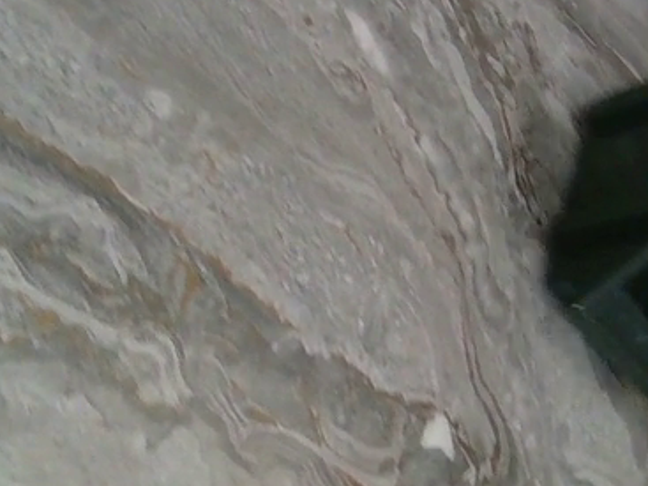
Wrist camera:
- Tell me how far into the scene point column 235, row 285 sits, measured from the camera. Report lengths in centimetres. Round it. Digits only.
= 25
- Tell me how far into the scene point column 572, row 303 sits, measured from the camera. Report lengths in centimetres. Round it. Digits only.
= 34
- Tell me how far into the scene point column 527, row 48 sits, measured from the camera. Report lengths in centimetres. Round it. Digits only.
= 40
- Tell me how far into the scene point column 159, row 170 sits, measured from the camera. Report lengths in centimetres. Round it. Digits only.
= 24
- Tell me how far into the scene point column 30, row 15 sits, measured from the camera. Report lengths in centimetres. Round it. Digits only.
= 22
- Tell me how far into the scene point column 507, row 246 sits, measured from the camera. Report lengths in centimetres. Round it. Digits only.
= 36
